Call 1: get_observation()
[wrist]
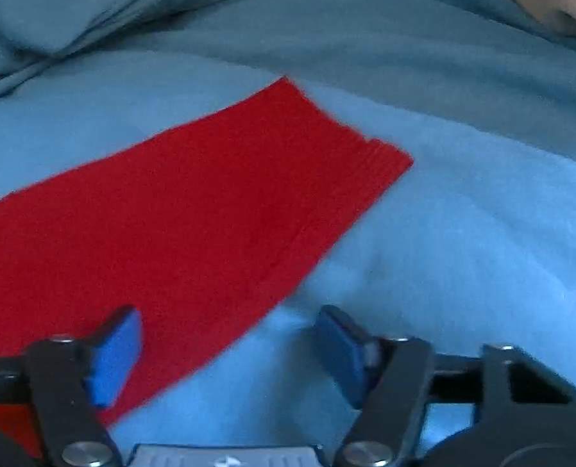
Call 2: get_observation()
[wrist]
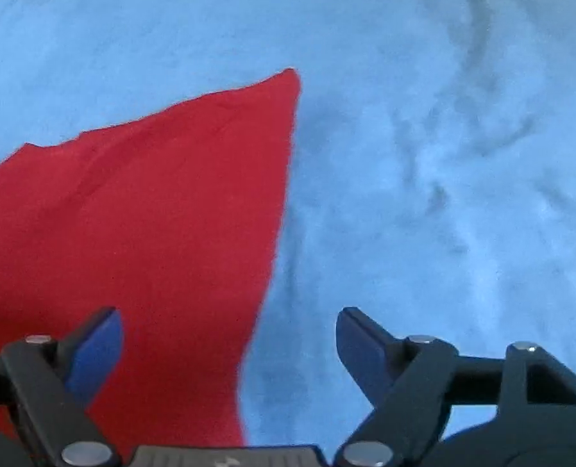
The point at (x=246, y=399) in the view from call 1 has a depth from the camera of 0.120 meters.
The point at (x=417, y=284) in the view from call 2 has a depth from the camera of 0.204 meters.
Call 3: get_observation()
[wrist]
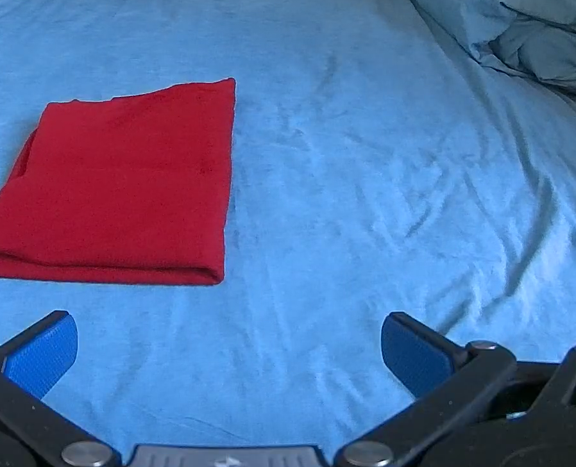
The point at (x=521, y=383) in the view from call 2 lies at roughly 0.076 meters from the camera.
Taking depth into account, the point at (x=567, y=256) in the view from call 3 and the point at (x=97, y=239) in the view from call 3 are 0.450 meters apart.
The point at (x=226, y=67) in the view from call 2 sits 0.318 meters from the camera.
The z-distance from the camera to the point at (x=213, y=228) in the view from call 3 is 0.377 meters.
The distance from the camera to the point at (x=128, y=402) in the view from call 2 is 0.174 meters.
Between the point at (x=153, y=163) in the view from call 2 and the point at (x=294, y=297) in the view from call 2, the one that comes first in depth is the point at (x=294, y=297) in the view from call 2.
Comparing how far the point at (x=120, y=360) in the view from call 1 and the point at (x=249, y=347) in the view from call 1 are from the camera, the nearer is the point at (x=120, y=360) in the view from call 1.
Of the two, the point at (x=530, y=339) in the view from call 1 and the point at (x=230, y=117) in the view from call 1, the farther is the point at (x=230, y=117) in the view from call 1.
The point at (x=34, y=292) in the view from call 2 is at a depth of 0.202 meters.
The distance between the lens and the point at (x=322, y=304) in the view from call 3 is 0.362 meters.
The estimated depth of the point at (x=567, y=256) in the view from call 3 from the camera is 0.428 meters.
